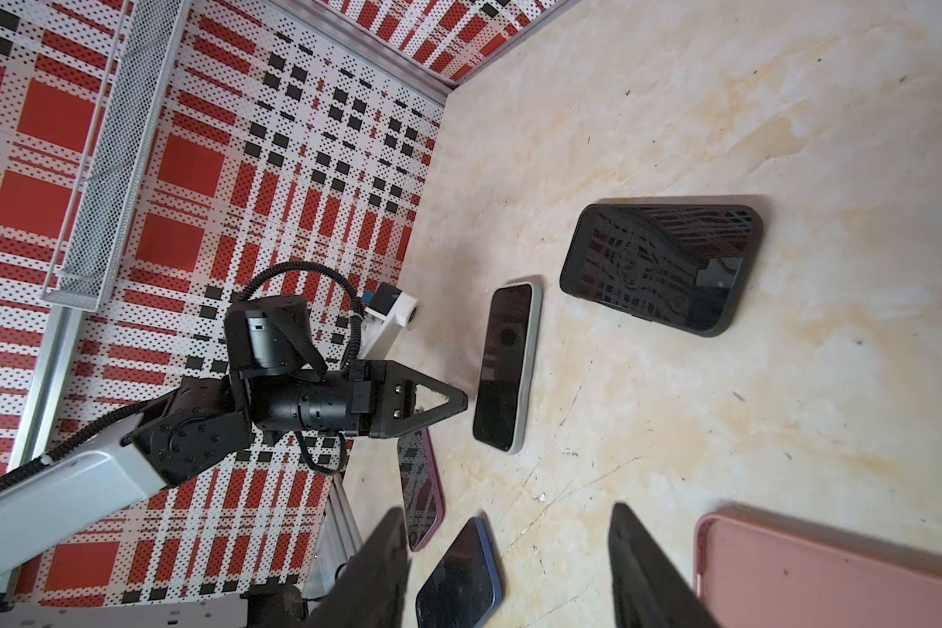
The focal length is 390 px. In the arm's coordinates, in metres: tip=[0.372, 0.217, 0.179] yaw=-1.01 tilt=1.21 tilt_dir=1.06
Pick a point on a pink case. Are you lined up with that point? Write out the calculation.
Pink case: at (876, 592)
Going straight down, the gripper lands at: (776, 530)
Gap right in the image ≈ 0.028 m
Gap up in the image ≈ -0.021 m
Image right, in the arm's axes = (cos(yaw), sin(yaw)) = (cos(-1.01), sin(-1.01)) = (0.532, -0.847)
Image up, in the arm's axes = (-sin(yaw), cos(yaw)) = (0.847, 0.532)
Move = gap right × image right + gap up × image up = 0.028 × (0.532, -0.847) + (-0.021) × (0.847, 0.532) = (-0.003, -0.035) m
Goal = tip + move = (0.372, 0.217) + (-0.003, -0.035) = (0.369, 0.182) m
Distance to move = √((-0.003)² + (-0.035)²) = 0.035 m
Lined up (within 0.02 m)? 0.035 ≥ 0.02, so no
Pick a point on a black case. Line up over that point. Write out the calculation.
Black case: at (662, 270)
Going straight down, the gripper lands at: (776, 530)
Gap right in the image ≈ -0.019 m
Gap up in the image ≈ 0.142 m
Image right, in the arm's axes = (cos(yaw), sin(yaw)) = (cos(-1.01), sin(-1.01)) = (0.532, -0.847)
Image up, in the arm's axes = (-sin(yaw), cos(yaw)) = (0.847, 0.532)
Move = gap right × image right + gap up × image up = -0.019 × (0.532, -0.847) + 0.142 × (0.847, 0.532) = (0.110, 0.092) m
Goal = tip + move = (0.372, 0.217) + (0.110, 0.092) = (0.482, 0.309) m
Distance to move = √(0.110² + 0.092²) = 0.143 m
Lined up already (within 0.02 m)? 0.143 ≥ 0.02, so no
